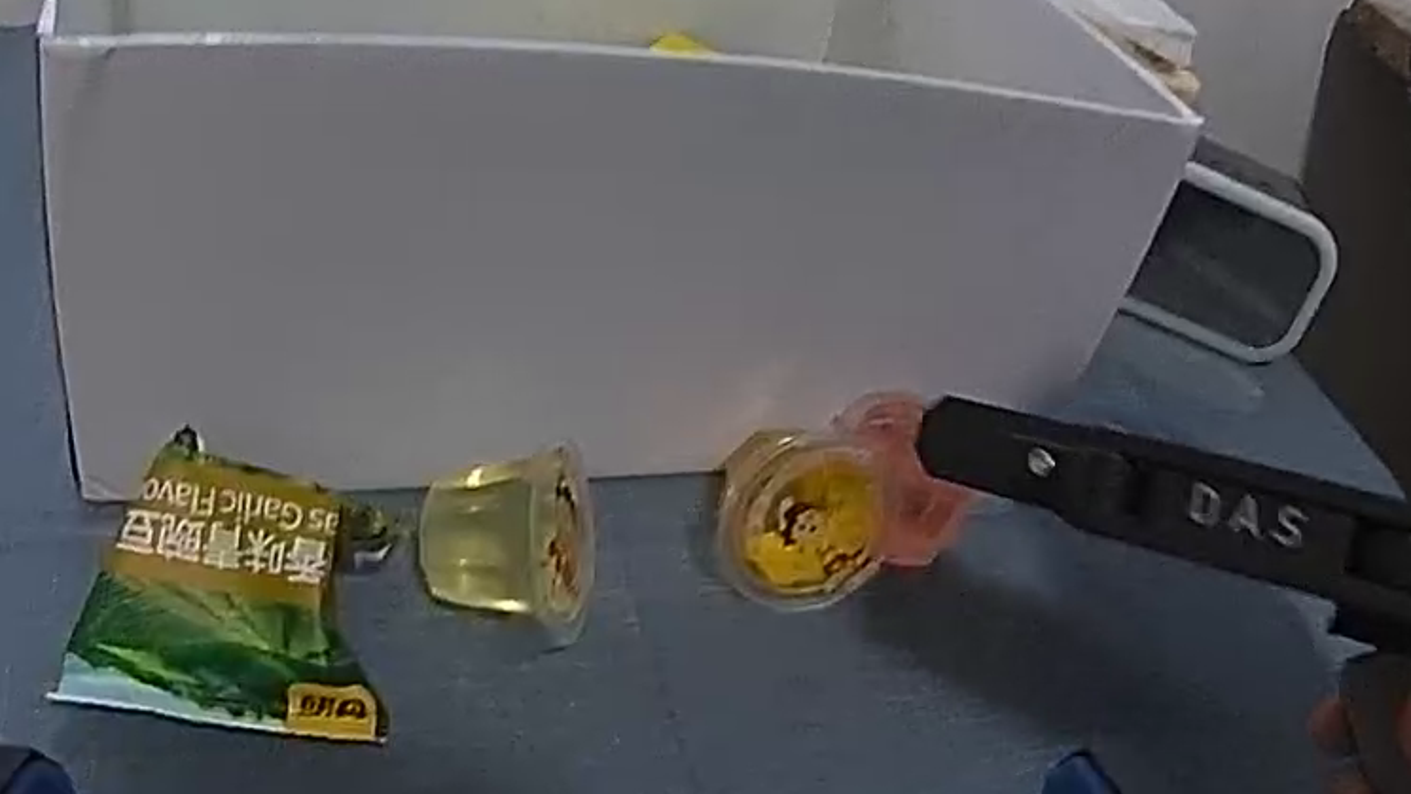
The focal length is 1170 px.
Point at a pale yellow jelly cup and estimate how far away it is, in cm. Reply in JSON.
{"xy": [510, 541], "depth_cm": 25.1}
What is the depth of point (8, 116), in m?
0.397
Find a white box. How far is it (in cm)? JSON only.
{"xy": [591, 222], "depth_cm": 24.7}
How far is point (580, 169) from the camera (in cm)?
23.7
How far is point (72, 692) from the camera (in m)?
0.222
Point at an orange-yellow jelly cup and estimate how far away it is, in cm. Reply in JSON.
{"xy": [794, 522], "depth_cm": 27.4}
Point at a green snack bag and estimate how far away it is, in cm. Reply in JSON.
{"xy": [226, 601], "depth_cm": 22.8}
